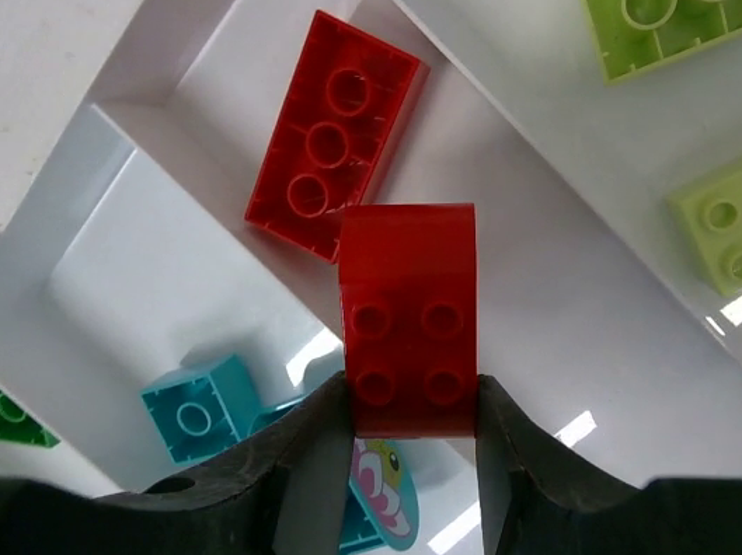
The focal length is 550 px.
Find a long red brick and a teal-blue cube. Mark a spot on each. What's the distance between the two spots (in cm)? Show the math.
Long red brick: pixel (331, 139), depth ≈ 16.1 cm
Teal-blue cube: pixel (198, 404), depth ≈ 19.3 cm
Gap across the image ≈ 9.8 cm
Depth gap = 19.3 − 16.1 = 3.2 cm
Straight-line distance = √(gap across the image² + depth gap²) = √(9.8² + 3.2²) = 10.3 cm
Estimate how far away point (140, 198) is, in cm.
19.6
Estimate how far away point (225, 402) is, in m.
0.189
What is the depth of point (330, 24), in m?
0.148
